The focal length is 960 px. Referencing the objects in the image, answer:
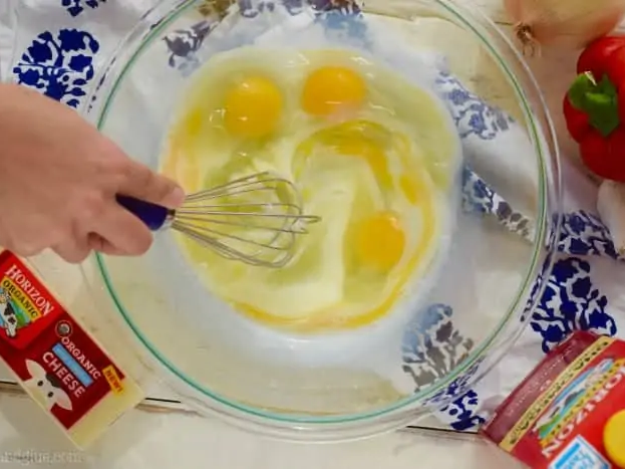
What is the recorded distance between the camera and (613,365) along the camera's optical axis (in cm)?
84

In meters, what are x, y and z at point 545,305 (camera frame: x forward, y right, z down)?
(0.92, 0.22, 0.07)

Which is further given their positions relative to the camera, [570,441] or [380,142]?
[380,142]

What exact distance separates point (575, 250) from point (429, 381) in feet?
0.63

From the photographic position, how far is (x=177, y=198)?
2.13 feet

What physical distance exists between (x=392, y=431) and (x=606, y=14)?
1.42ft

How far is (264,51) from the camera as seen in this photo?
0.93 m

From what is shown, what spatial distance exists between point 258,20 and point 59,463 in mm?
457

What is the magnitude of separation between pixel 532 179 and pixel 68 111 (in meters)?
0.46

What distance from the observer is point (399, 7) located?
933 millimetres

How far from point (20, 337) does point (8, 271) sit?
59 mm

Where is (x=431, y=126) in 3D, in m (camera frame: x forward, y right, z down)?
(0.94, 0.12, -0.11)

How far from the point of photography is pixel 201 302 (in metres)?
0.90

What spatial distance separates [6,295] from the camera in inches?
33.3

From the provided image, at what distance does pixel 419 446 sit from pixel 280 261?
218mm

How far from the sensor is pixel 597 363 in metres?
0.85

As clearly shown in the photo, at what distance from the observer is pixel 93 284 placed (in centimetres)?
88

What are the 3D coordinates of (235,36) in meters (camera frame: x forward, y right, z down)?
(0.93, -0.07, -0.19)

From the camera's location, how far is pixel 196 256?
0.91m
